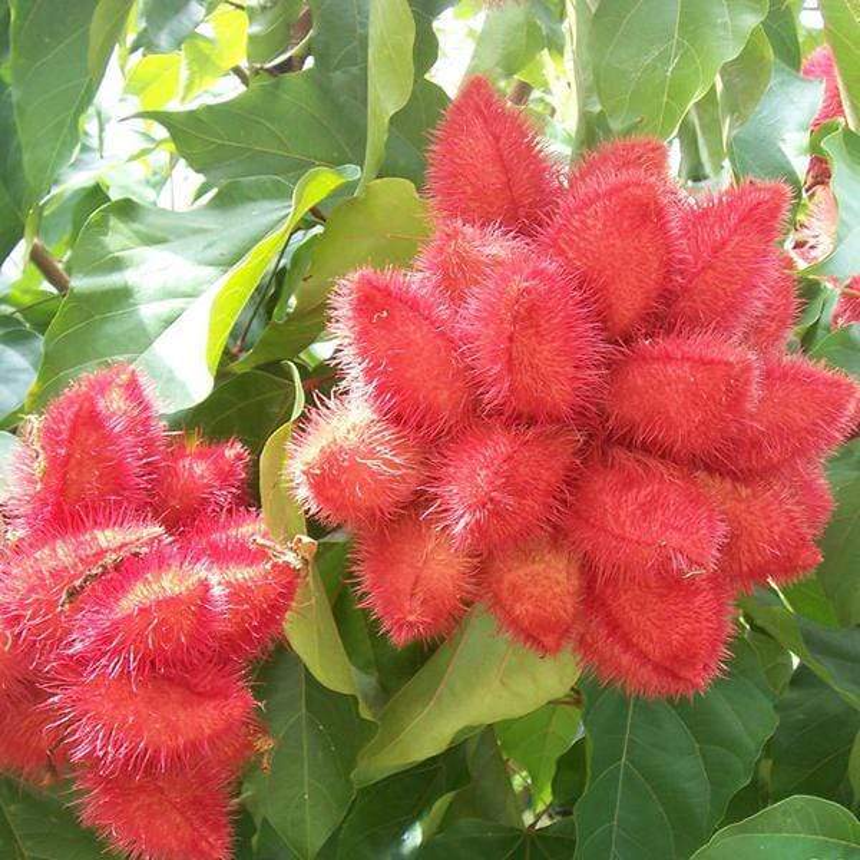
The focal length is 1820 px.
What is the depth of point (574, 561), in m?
0.45
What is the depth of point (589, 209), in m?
0.45
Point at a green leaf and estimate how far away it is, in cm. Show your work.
Pixel: (172, 283)
Endpoints: (32, 394), (350, 168)
Size in pixels = sqrt((350 - 32)^2 + (394 - 168)^2) = 390 px
Physical size: about 11.1 cm
Distance = focal length * physical size / size in pixels = 1820 * 11.1 / 390 = 51.8 cm
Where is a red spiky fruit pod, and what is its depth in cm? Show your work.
Pixel: (154, 718)
Endpoints: (58, 720), (251, 717)
Size in pixels = sqrt((251 - 58)^2 + (720 - 717)^2) = 193 px
Physical size: about 4.6 cm
Distance = focal length * physical size / size in pixels = 1820 * 4.6 / 193 = 43.4 cm
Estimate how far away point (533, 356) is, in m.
0.43
